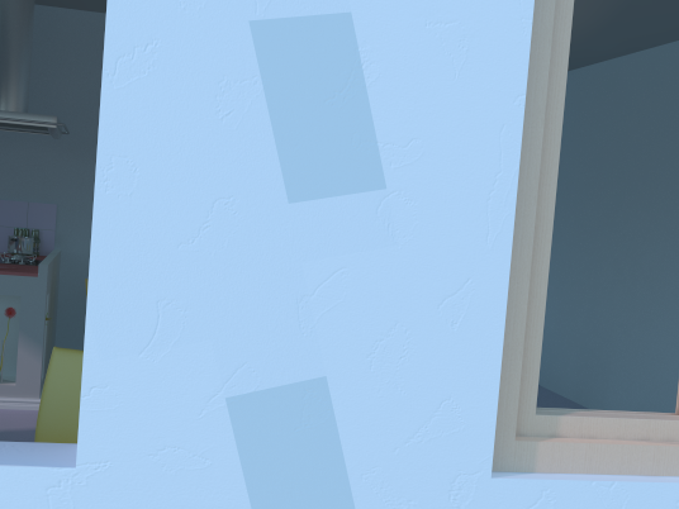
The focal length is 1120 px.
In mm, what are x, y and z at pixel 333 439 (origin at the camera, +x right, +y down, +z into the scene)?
(-10, 338, 2036)

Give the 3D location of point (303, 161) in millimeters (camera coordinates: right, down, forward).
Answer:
(-63, -164, 2002)

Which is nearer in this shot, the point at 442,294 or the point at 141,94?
the point at 141,94

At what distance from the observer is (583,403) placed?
7936 millimetres

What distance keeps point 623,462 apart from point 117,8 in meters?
1.29

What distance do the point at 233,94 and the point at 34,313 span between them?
4540 millimetres

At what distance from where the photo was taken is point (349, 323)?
2033mm

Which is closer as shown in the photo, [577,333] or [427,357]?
[427,357]

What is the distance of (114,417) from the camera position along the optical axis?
6.42 ft

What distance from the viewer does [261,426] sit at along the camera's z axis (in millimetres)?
2009

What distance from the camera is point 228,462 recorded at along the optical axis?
200 cm

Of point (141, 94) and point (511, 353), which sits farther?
point (511, 353)

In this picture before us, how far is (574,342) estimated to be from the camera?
8215 mm

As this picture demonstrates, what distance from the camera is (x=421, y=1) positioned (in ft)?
6.67

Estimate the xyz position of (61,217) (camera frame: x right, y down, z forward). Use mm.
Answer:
(-1977, -263, 8142)

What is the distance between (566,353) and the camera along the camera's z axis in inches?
329

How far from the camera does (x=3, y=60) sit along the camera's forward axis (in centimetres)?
697

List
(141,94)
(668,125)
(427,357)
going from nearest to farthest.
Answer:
(141,94) < (427,357) < (668,125)

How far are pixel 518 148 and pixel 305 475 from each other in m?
0.72

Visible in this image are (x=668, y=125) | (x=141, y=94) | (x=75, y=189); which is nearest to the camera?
(x=141, y=94)

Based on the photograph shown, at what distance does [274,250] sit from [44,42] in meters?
6.55

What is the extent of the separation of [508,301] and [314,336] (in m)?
0.40

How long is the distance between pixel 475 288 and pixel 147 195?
0.62 metres
